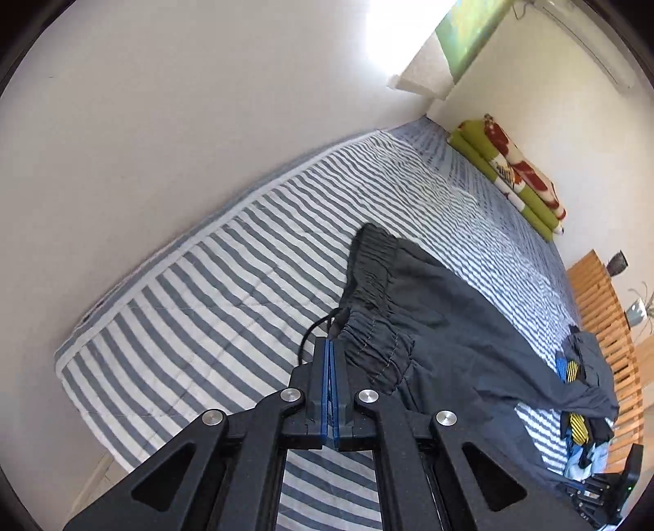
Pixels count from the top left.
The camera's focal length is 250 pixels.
<question>In three-dimensional space, how far apart are the surface at [466, 338] and the gathered elastic waistband located at [369, 282], in mm?</question>
<answer>166</answer>
<question>If I'm looking through this camera, how far away is the surface at [417, 335], in mm?</question>
<answer>276</answer>
<question>What depth does the camera see the surface at [451, 167] at, in mm?</question>
<answer>773</answer>
<question>Estimate the distance from the camera to the gathered elastic waistband located at [369, 282]. Give it in mm.</question>
<answer>296</answer>
<question>Depth of the surface at [466, 338] from the viewer, in mm?</question>
<answer>308</answer>
